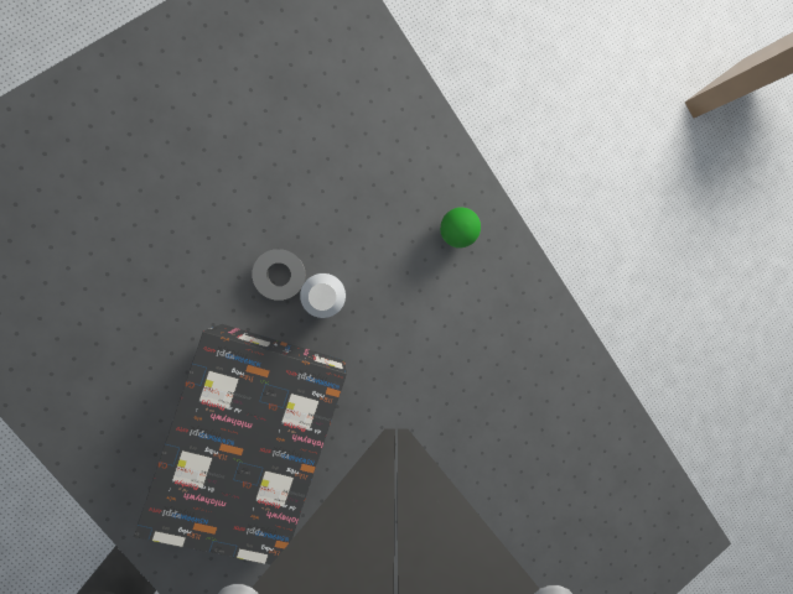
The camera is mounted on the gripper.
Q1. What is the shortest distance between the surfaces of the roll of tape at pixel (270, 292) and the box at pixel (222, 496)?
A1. 5 cm.

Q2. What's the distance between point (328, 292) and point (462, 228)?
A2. 21 cm.

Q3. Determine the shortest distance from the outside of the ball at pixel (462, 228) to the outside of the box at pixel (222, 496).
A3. 22 cm.

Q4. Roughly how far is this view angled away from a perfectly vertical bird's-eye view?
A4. 10 degrees.

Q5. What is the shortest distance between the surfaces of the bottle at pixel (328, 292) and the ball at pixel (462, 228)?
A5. 16 cm.

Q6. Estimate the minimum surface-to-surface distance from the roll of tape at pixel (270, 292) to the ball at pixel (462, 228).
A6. 20 cm.

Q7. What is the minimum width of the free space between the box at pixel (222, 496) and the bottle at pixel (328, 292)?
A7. 6 cm.

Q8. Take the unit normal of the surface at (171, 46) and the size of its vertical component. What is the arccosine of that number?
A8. 0 degrees.

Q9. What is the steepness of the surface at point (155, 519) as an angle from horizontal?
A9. 0 degrees.

